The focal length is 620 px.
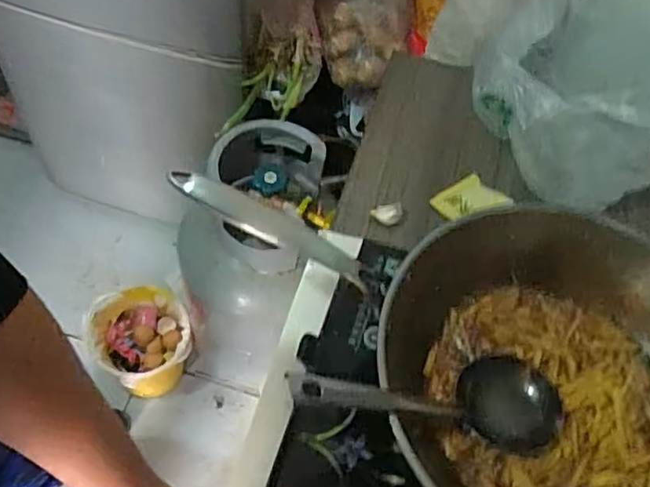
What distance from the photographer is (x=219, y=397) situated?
1.459 m

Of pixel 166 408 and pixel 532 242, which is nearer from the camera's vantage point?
pixel 532 242

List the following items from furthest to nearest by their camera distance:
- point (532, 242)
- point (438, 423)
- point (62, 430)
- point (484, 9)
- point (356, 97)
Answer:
point (356, 97), point (484, 9), point (532, 242), point (438, 423), point (62, 430)

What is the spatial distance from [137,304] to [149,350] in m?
0.108

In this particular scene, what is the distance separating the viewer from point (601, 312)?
61.5 centimetres

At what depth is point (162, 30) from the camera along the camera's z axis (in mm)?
1166

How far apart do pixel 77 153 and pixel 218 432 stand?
2.660 ft

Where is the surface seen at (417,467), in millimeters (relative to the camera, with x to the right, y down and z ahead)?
(68, 167, 465)

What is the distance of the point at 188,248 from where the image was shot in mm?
1011

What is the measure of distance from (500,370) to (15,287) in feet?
1.367

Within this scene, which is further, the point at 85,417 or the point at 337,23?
the point at 337,23

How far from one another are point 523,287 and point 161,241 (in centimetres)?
115.8

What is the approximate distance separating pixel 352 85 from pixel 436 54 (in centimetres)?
19.0

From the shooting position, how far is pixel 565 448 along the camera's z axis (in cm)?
55.3

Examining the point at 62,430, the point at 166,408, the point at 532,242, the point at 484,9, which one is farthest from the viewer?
the point at 166,408

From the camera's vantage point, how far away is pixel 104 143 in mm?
1561

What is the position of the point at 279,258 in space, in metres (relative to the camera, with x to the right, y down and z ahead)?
(-0.077, 0.024, 1.010)

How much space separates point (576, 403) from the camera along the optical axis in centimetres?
57.8

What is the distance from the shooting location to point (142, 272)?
1.604 meters

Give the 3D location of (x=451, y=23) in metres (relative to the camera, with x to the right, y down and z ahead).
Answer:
(0.229, -0.401, 1.129)

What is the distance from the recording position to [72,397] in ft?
1.365

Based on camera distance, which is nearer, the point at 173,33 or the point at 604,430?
the point at 604,430

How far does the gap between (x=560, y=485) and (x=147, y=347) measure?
100.0cm
